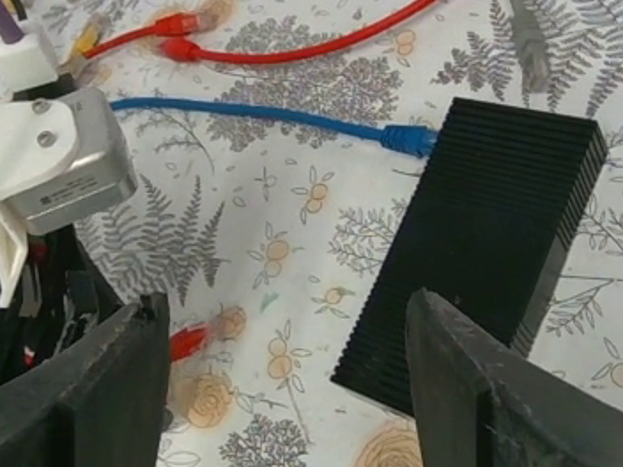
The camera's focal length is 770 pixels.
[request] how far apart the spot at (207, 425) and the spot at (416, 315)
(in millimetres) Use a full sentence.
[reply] The estimated distance from the spot at (416, 315) to the spot at (207, 425) is 251 millimetres.
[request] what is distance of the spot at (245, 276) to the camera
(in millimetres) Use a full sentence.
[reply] The spot at (245, 276) has a depth from the camera of 395 millimetres.
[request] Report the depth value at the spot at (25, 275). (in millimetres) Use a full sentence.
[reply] The spot at (25, 275) is at a depth of 272 millimetres.
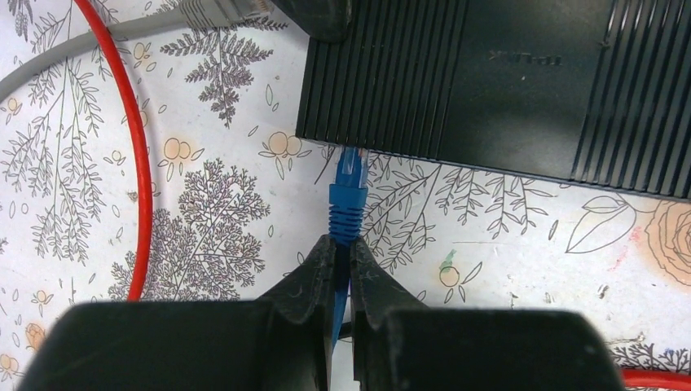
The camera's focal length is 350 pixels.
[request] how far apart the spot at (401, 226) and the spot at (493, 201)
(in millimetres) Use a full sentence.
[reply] The estimated distance from the spot at (493, 201) to the spot at (401, 226) is 37 millimetres.
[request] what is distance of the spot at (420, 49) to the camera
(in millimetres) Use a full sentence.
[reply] The spot at (420, 49) has a depth from the camera of 111 millimetres.
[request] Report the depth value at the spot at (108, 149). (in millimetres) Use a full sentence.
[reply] The spot at (108, 149) is at a depth of 188 millimetres.
